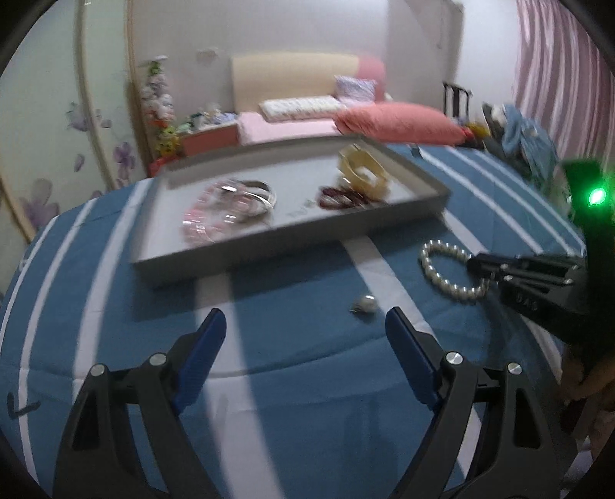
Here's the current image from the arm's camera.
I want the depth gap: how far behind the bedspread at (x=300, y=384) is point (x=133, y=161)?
Around 49.5 in.
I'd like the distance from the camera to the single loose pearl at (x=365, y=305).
Around 6.2 in.
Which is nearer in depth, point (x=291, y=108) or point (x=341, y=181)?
Point (x=341, y=181).
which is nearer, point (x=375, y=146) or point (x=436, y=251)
Point (x=436, y=251).
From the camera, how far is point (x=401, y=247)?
Around 8.3 in.
